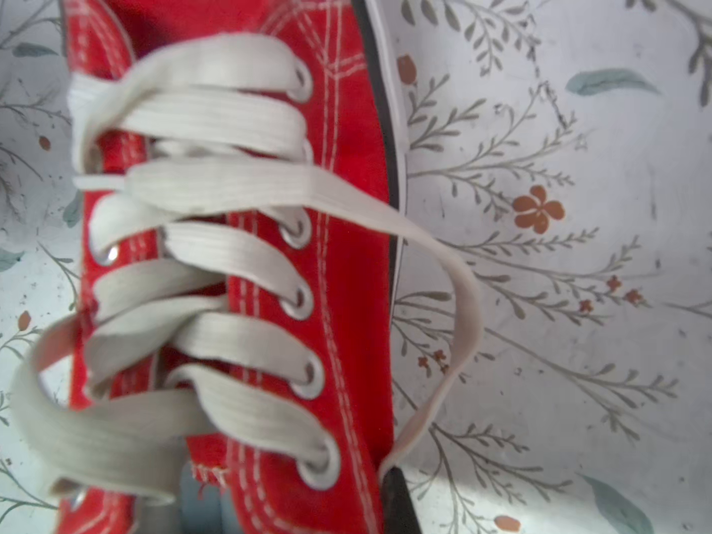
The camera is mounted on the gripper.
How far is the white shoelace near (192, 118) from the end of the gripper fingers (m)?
Roughly 0.097 m.
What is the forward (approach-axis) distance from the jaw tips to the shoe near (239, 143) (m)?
Roughly 0.013 m.
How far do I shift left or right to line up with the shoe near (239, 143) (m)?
0.030 m left.
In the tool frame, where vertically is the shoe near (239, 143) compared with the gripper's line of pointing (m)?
0.083 m up.
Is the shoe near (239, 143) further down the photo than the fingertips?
No.
